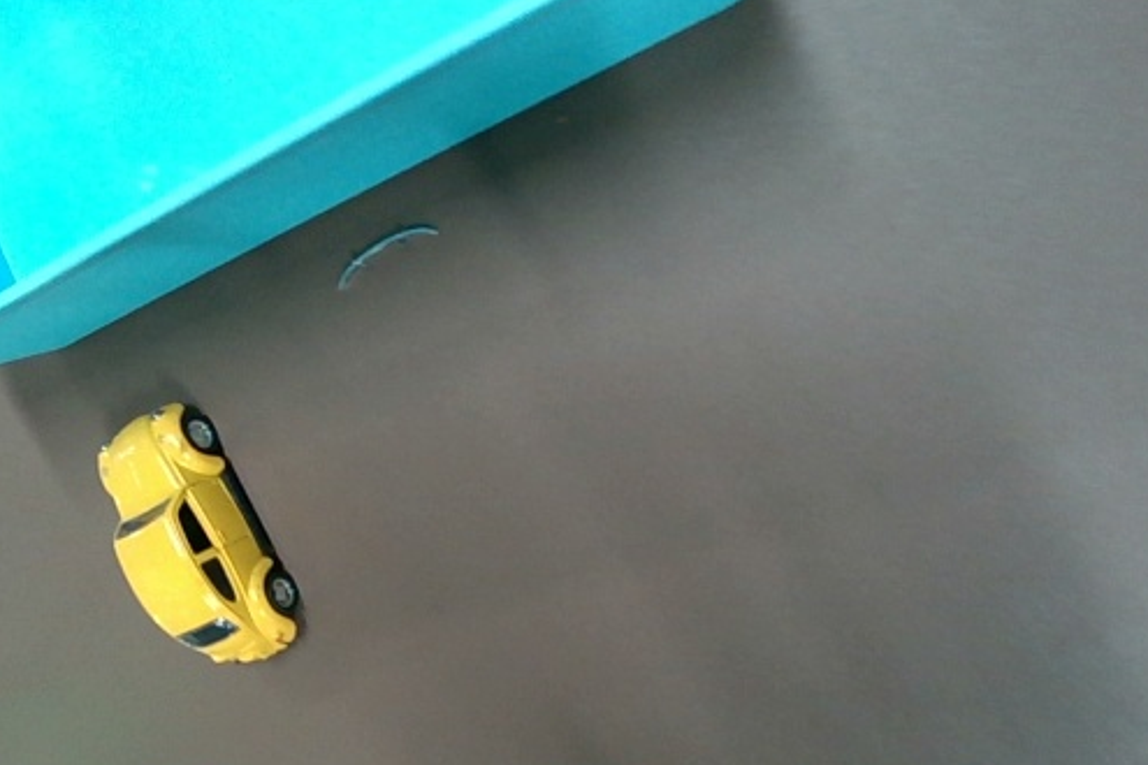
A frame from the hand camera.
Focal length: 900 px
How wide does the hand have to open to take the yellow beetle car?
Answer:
0.053 meters
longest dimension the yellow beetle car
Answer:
0.102 meters
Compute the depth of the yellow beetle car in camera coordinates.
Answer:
0.335 meters
